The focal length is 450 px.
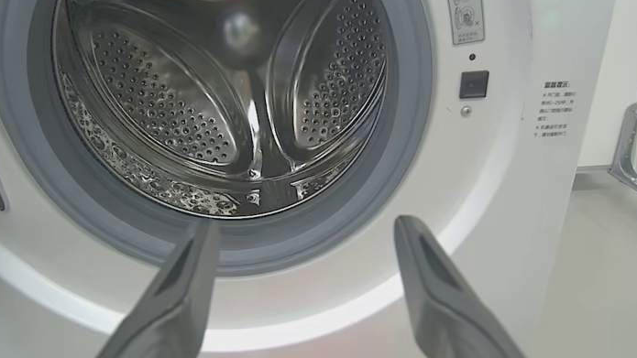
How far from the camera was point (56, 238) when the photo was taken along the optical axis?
0.39 metres

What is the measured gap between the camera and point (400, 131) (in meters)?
0.38

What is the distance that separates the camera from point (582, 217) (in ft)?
4.04

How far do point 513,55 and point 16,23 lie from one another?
373 mm

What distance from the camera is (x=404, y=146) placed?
0.39m

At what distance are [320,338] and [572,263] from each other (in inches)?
31.87

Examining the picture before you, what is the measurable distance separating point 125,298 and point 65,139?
15.9cm

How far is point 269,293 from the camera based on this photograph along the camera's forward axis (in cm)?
44.1

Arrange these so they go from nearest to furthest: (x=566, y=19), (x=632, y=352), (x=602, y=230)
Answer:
1. (x=566, y=19)
2. (x=632, y=352)
3. (x=602, y=230)

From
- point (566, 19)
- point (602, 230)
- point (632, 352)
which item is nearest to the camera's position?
point (566, 19)

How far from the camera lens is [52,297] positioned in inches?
15.83

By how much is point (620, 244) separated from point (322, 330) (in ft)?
3.33

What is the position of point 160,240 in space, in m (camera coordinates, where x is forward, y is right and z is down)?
(0.409, -0.147, 0.058)

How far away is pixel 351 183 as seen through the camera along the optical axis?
1.333ft

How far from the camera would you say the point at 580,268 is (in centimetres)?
102.0

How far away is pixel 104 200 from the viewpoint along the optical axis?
38.5cm

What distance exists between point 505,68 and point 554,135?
75 millimetres

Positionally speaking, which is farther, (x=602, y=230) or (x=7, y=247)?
(x=602, y=230)

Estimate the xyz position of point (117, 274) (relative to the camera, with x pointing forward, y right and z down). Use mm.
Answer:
(413, -190, 91)

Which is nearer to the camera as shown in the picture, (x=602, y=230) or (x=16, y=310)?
(x=16, y=310)

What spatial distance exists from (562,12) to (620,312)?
81.8cm

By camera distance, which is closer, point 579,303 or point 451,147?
point 451,147

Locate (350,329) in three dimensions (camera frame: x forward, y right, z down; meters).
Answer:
(0.459, 0.034, 0.155)
